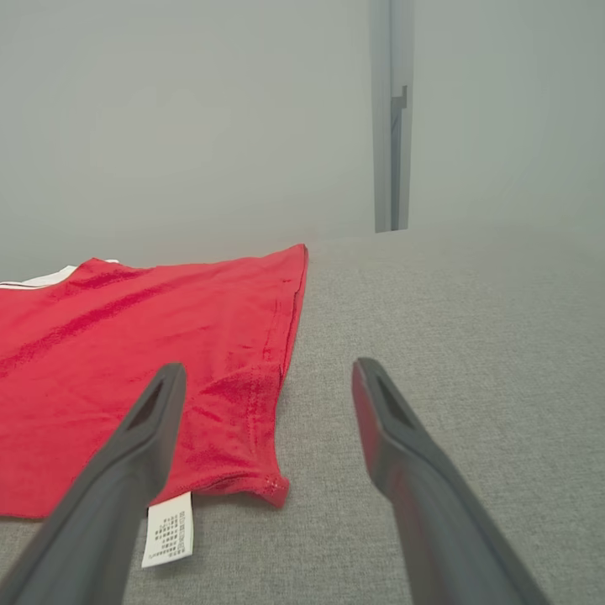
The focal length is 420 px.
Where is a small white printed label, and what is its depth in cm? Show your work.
Location: (168, 544)
Opposite edges: (167, 500), (167, 561)
Size in the image = 561 - 500 = 61 px
Physical size ≈ 2.9 cm
Distance from the camera = focal length * physical size / size in the image = 420 * 2.9 / 61 = 20.0 cm
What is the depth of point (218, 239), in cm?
85.5
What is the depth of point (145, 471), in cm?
7.8
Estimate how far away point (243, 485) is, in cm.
20.7
